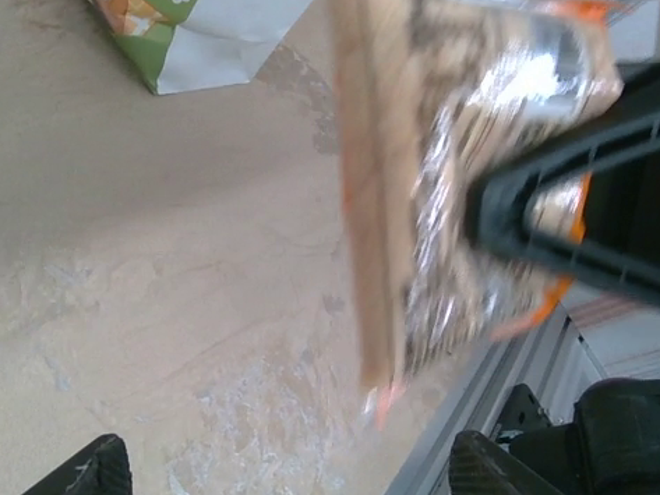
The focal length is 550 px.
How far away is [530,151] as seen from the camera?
0.126 m

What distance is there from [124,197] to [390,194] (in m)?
0.249

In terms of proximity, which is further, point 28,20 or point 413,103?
point 28,20

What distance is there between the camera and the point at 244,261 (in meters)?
0.368

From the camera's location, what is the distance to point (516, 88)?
0.120 meters

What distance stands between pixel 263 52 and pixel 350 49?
34.3cm

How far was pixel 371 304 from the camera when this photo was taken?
11.9 centimetres

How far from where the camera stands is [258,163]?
0.423 meters

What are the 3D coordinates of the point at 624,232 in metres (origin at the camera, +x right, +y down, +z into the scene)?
(0.079, -0.004, 0.153)

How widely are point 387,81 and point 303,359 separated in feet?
0.921

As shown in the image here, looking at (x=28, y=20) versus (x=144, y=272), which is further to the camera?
(x=28, y=20)

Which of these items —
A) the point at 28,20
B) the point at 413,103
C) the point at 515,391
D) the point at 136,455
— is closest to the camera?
the point at 413,103

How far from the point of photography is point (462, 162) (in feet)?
0.393

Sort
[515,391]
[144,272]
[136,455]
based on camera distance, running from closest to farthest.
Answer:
1. [136,455]
2. [144,272]
3. [515,391]

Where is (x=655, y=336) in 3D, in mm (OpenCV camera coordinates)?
(393, 109, 687)

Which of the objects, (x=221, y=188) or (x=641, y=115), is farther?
(x=221, y=188)

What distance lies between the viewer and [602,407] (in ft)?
1.324

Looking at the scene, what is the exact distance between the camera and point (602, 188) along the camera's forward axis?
15.2 cm

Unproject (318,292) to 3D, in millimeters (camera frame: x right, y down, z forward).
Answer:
(-9, 34, 407)

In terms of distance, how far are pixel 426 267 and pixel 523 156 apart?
0.109ft

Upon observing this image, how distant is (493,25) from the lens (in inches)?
4.60

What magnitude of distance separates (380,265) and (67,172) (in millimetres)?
249

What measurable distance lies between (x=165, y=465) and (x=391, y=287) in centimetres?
20.6
